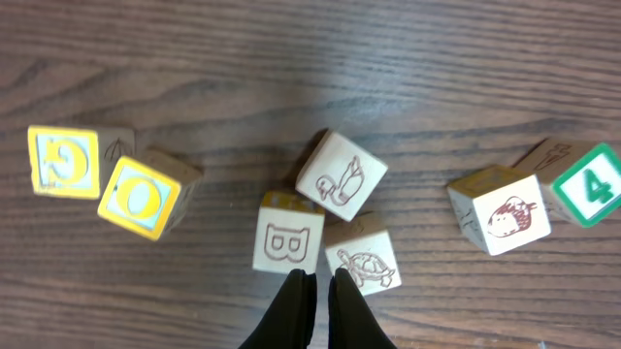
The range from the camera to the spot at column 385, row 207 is 172 mm.
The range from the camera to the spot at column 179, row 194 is 142 mm.
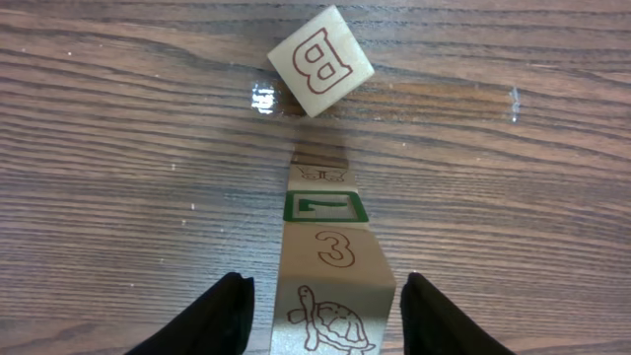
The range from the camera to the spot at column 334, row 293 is 81 mm.
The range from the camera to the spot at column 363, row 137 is 160 mm.
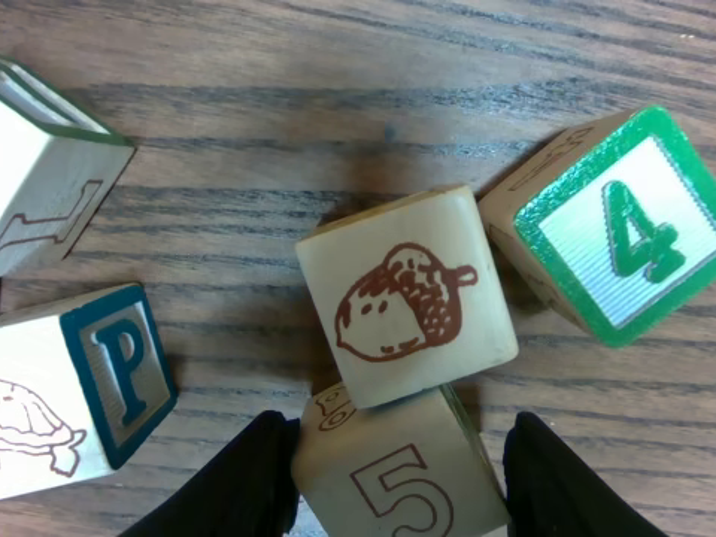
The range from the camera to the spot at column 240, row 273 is 109 mm.
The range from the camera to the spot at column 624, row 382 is 110 mm.
